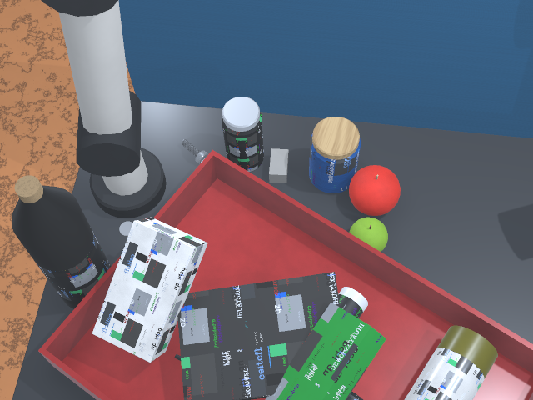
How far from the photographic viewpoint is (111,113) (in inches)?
40.42

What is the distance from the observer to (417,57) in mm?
1402

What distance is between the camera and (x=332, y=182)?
1.214m

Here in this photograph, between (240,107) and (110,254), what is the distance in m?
0.311

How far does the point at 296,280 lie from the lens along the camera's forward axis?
108.2 centimetres

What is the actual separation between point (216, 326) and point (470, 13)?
67.7 centimetres

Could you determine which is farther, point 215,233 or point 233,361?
point 215,233

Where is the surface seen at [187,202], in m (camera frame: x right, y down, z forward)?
(-0.125, 0.003, 1.215)

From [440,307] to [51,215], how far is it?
0.569m

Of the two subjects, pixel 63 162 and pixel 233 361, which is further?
pixel 63 162

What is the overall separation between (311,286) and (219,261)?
0.183 metres

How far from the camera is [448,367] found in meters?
1.031

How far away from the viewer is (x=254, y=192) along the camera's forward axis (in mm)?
1216

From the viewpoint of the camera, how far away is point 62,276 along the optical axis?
1045 millimetres

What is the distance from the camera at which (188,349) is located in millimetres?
1066

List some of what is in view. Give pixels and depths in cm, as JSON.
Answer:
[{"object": "bolt", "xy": [195, 151], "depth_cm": 127.7}, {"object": "jar", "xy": [334, 154], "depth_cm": 114.8}]

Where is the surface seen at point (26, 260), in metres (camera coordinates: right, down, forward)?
(-0.691, 0.174, 2.191)
